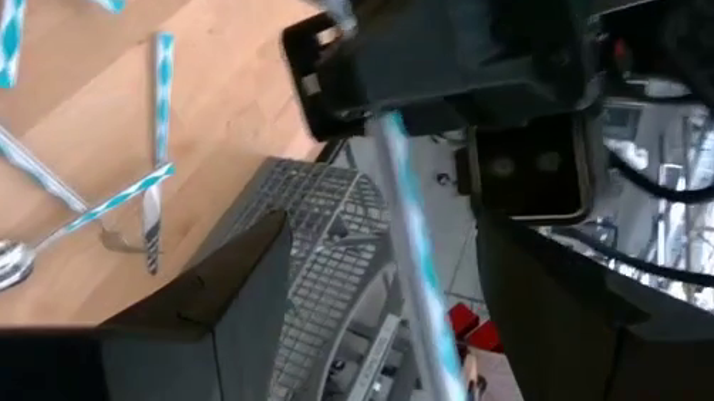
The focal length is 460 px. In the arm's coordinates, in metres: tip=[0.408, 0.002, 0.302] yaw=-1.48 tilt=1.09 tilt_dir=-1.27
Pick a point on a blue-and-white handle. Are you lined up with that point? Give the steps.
Blue-and-white handle: pixel (423, 302)
Where the gripper would land if lowered straight down: left of the image
Gap right in the image: about 0.011 m
Gap up in the image: about -0.023 m
Image right, in the arm's axes = (cos(yaw), sin(yaw)) = (cos(-1.48), sin(-1.48)) = (0.091, -0.996)
Image up, in the arm's axes = (-sin(yaw), cos(yaw)) = (0.996, 0.091)
Move = gap right * image right + gap up * image up = 0.011 * (0.091, -0.996) + (-0.023) * (0.996, 0.091) = (-0.022, -0.013) m
Target = tip + move = (0.408, 0.002) + (-0.022, -0.013) = (0.386, -0.011) m
Distance to move = sqrt((-0.022)^2 + (-0.013)^2) = 0.026 m
Lined up (within 0.02 m)? 0.026 >= 0.02, so no
